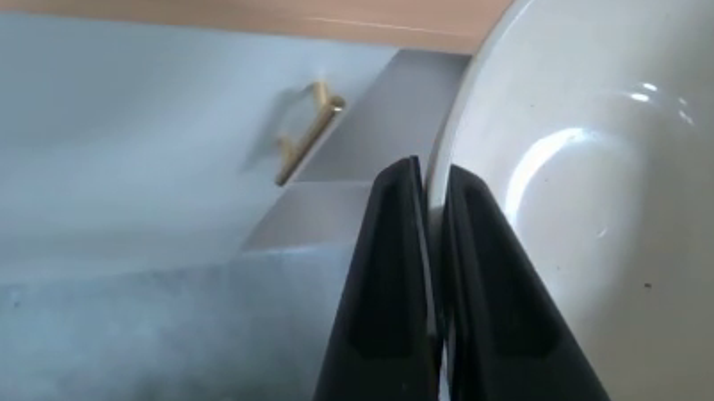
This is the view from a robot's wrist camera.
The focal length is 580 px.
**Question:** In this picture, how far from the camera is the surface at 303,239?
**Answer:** The surface at 303,239 sits 96.5 cm from the camera.

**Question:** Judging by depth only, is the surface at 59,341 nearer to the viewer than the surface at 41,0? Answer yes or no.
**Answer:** no

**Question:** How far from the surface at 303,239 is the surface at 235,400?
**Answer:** The segment joining the surface at 235,400 and the surface at 303,239 has a length of 27.8 cm.

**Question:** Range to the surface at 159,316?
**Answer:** The surface at 159,316 appears at a camera distance of 92.1 cm.

